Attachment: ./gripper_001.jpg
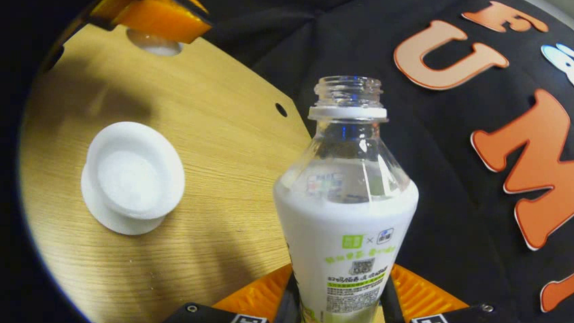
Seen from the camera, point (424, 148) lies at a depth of 39.6 cm.
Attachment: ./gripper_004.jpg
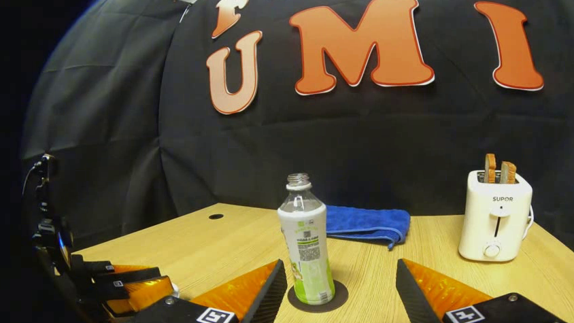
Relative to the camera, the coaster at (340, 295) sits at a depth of 23.8 cm.
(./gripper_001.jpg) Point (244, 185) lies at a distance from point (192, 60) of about 34.3 cm.
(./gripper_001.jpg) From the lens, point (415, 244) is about 36.9 cm away.
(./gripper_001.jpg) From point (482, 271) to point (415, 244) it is 17.6 cm.
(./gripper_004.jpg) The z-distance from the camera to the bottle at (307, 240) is 21.4 cm.
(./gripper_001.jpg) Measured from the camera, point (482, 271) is 25.0 cm away.
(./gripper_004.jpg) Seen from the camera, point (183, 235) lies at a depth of 50.5 cm.
